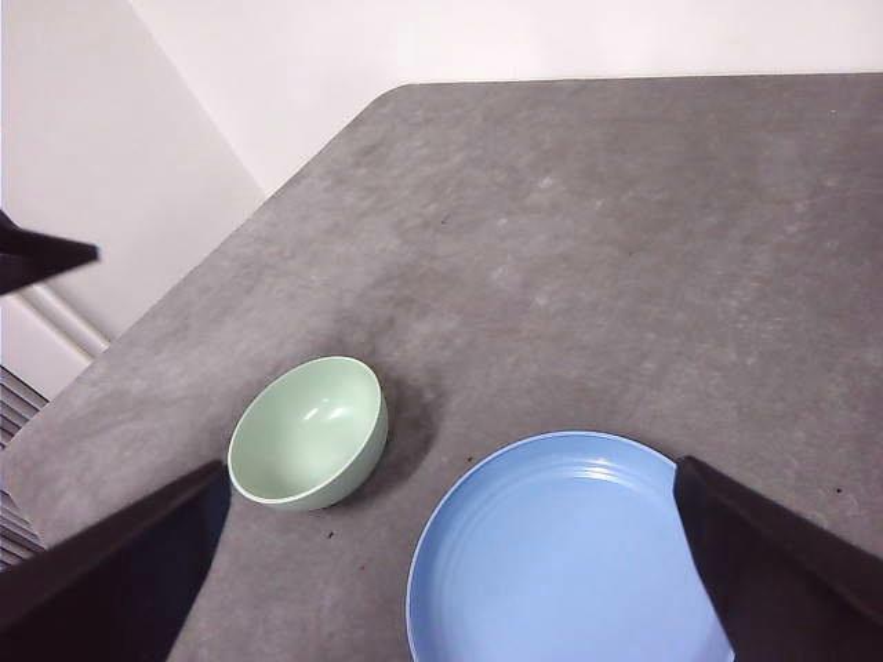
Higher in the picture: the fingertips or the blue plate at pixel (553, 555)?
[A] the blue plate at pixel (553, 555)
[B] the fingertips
B
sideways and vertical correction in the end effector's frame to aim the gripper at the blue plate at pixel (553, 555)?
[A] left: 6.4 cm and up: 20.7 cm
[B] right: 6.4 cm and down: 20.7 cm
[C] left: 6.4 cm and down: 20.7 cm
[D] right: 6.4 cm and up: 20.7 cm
B
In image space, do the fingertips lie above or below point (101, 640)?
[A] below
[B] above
B
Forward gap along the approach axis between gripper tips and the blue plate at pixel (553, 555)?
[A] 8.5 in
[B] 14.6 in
A
